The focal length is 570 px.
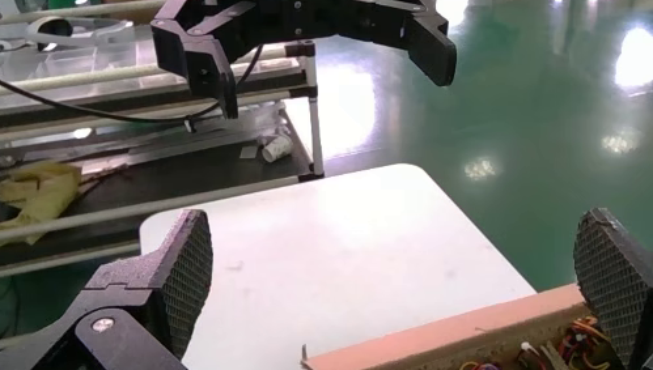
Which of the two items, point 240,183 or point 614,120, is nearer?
point 240,183

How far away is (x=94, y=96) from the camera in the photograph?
138.3cm

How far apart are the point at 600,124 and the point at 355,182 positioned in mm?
2006

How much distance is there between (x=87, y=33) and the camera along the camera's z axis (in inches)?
68.91

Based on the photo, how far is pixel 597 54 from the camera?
3.445 meters

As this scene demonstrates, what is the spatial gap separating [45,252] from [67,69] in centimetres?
48.9

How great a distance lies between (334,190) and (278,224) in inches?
5.96

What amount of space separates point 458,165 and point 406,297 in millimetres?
1707

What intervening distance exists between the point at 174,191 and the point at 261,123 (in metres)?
0.504

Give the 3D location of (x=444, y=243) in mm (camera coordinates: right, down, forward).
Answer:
(209, 104, 1000)

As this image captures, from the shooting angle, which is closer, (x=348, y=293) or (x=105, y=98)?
(x=348, y=293)

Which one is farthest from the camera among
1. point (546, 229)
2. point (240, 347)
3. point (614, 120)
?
point (614, 120)

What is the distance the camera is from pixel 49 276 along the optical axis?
209.3 cm

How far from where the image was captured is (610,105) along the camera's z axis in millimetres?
2882

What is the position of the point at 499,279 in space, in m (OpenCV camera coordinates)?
(0.280, 0.153, 0.910)

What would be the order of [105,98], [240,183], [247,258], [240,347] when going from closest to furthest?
[240,347]
[247,258]
[105,98]
[240,183]

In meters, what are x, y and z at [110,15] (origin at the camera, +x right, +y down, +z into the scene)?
(-0.715, -0.565, 1.937)

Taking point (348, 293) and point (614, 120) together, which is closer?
point (348, 293)

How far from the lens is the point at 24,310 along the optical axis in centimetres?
194.4

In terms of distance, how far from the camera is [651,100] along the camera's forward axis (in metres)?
2.907

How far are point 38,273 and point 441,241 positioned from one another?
1679 millimetres

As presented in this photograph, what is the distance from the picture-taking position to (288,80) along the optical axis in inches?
59.56

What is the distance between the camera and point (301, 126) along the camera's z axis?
204.5cm
